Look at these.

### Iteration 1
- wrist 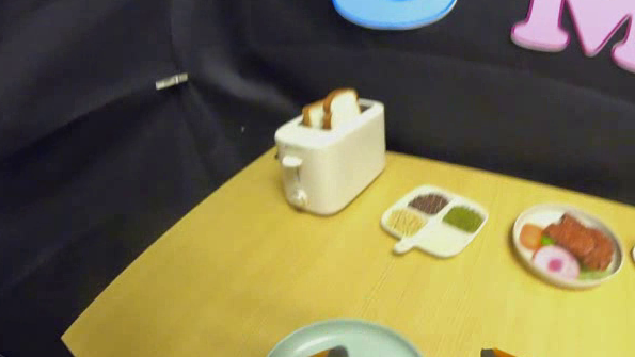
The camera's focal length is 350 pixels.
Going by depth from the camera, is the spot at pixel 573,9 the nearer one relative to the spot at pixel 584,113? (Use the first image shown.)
Yes


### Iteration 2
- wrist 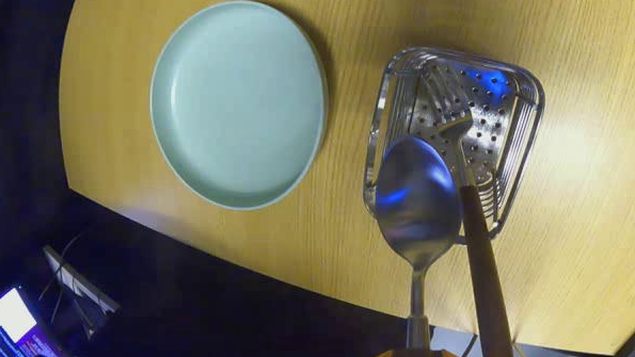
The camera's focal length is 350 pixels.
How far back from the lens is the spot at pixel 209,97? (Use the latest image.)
It's 32.7 centimeters away.

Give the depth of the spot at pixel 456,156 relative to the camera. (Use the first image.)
78.1 centimeters.

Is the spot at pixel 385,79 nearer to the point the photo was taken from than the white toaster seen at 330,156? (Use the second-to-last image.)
No

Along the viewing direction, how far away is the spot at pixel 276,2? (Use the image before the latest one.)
About 78.4 centimeters.

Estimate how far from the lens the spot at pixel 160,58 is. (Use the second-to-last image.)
Close to 91.7 centimeters.

